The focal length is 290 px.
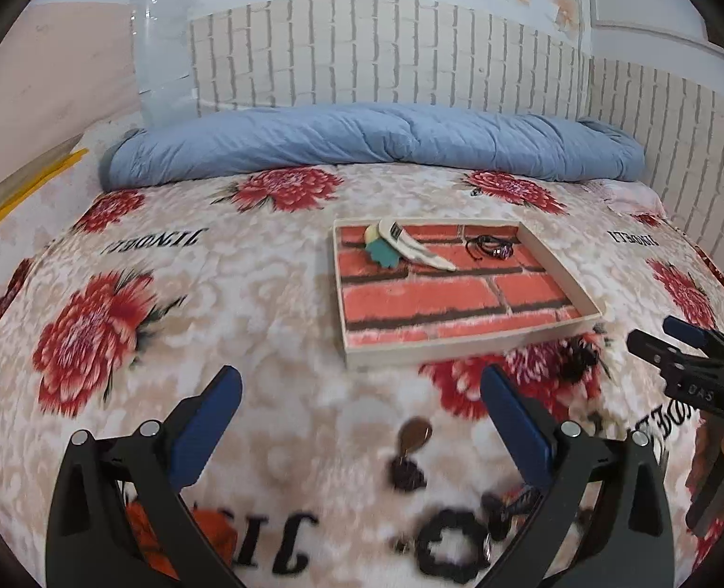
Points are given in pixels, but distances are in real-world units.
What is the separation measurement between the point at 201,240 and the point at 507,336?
482 mm

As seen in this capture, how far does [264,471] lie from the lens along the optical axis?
19.4cm

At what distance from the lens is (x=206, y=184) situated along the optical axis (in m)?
0.660

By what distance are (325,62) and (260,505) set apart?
125.3cm

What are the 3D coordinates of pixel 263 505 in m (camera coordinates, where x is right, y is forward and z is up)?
(-0.076, 0.172, -0.164)

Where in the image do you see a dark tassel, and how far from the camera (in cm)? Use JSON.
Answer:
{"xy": [407, 474], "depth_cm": 19.2}

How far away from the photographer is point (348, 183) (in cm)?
63.3

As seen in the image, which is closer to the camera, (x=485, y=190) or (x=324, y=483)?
(x=324, y=483)

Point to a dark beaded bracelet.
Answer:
(493, 248)

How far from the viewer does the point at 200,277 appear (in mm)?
372

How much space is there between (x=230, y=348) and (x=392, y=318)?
18.1 centimetres

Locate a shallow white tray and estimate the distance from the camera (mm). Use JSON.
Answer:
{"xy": [472, 350], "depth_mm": 274}

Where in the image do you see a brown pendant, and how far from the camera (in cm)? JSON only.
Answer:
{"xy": [413, 436], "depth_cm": 22.3}

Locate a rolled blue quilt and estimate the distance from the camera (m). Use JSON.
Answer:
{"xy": [374, 142], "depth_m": 0.701}

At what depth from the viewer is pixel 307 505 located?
0.578 feet

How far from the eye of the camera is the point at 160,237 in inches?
18.05

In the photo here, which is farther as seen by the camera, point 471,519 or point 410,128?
point 410,128

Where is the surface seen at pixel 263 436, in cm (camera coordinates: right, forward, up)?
(-8.3, 21.6, -12.2)

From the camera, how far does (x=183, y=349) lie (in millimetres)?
276

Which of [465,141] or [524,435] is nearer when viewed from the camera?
[524,435]

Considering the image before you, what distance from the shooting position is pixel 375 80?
0.920m

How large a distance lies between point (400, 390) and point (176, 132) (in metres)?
0.928

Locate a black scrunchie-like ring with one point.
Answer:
(449, 547)
